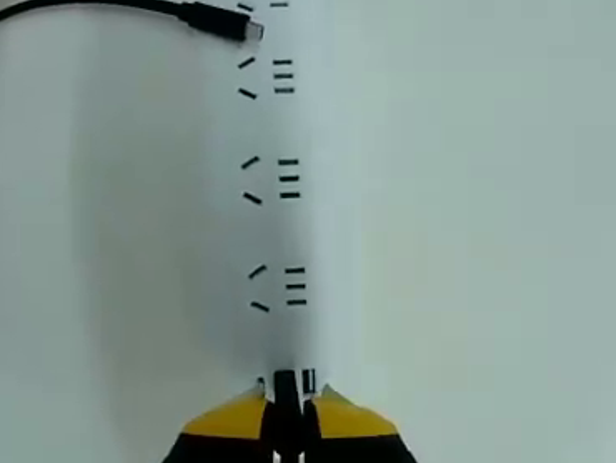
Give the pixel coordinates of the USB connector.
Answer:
[283, 385]

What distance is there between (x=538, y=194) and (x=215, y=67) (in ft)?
0.524

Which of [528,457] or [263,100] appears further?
[528,457]

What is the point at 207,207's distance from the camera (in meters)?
0.130

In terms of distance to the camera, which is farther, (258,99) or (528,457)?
(528,457)

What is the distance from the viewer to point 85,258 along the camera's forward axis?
125mm

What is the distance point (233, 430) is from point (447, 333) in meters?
0.104

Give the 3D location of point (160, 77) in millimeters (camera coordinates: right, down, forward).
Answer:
(-59, -63, 124)

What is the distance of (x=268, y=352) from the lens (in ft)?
0.445

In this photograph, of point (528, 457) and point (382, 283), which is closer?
point (382, 283)

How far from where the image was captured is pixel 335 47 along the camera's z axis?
5.18 inches

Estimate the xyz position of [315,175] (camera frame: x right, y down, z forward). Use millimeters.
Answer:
(3, -21, 134)

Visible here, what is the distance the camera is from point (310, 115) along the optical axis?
132 mm

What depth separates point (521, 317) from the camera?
15.0 centimetres

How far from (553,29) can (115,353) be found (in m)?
0.287

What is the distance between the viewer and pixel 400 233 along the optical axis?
0.456ft

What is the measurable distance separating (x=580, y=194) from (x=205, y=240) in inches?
7.57

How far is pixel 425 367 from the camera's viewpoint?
145mm

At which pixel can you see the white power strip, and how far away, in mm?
[268,180], 132 mm
